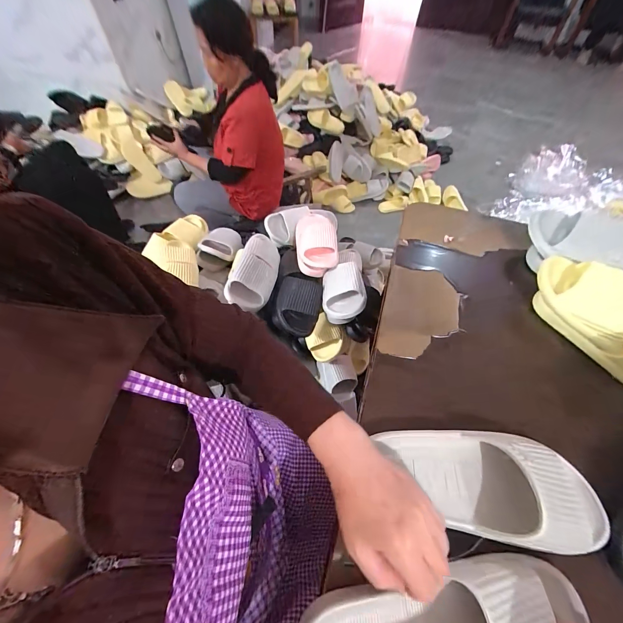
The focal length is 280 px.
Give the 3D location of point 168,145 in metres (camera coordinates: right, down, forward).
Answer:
(-0.599, -0.696, 1.191)

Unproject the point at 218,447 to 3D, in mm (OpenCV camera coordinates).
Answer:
(-70, 103, 216)

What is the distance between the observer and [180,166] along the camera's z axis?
1.699m

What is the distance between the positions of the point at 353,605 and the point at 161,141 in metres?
1.526

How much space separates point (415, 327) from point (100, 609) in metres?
0.430

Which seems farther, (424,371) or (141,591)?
(424,371)

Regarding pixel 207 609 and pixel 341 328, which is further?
pixel 341 328

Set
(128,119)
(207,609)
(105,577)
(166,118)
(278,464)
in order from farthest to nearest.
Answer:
(166,118) > (128,119) > (278,464) > (207,609) > (105,577)

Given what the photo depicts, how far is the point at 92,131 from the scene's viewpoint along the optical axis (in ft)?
5.528

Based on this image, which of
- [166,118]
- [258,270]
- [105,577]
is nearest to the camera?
[105,577]

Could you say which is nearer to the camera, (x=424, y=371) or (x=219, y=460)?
(x=219, y=460)

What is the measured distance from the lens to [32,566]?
12.8 cm

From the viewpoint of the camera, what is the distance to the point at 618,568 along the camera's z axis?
0.960 feet

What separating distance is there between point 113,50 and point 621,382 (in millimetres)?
2674

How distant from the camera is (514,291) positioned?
0.500m

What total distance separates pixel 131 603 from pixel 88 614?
0.028m

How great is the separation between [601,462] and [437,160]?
2.095m

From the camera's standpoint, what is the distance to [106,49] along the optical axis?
5.330 feet

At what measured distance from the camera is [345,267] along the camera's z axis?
2.387 feet

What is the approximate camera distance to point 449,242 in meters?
0.548

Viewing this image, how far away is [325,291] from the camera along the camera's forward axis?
741 millimetres

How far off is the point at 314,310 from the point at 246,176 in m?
0.837

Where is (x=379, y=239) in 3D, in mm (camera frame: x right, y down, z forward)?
(402, -425, 1676)
